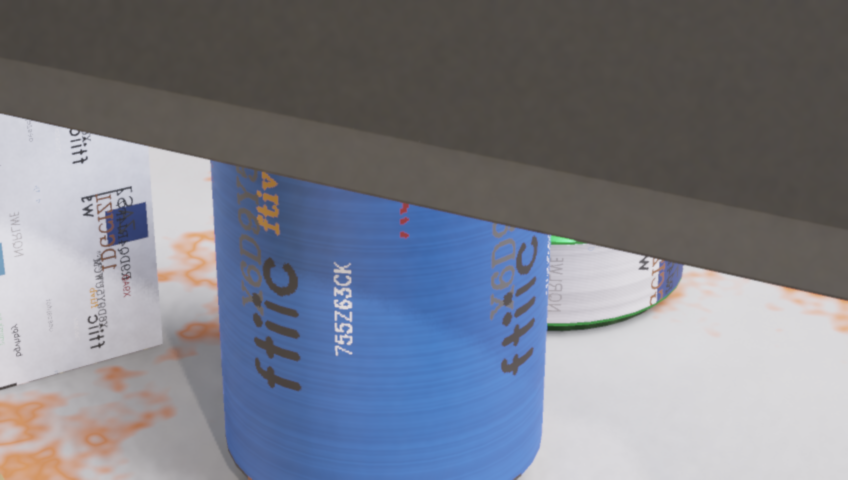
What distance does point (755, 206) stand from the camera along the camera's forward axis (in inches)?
9.30

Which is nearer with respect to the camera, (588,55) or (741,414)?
(588,55)

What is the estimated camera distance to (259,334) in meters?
0.378

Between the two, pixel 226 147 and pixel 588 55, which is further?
pixel 226 147

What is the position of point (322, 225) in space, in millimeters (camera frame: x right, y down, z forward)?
(-22, -3, 356)

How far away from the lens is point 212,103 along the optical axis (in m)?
0.276

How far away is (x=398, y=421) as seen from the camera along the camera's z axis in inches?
14.78

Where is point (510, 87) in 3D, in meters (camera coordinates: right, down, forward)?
(0.013, -0.023, 0.247)

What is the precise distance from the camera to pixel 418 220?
35.4 centimetres

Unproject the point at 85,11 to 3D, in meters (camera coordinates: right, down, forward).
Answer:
(-0.058, -0.039, 0.280)

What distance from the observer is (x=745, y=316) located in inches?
19.31

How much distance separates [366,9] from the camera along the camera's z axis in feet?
0.832

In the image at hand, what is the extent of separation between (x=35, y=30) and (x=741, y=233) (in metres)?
0.128

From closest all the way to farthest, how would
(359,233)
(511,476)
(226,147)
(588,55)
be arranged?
(588,55) → (226,147) → (359,233) → (511,476)

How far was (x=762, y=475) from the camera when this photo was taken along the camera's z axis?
1.362 feet

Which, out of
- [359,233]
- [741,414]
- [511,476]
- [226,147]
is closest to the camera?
[226,147]

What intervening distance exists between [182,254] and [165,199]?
4.4 cm

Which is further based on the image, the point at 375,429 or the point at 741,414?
the point at 741,414

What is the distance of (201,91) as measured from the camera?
10.83 inches

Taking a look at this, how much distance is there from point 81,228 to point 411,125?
207mm

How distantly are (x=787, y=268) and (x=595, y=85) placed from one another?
38 millimetres

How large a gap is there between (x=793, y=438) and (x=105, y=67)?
227mm

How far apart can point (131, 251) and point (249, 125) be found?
189 millimetres
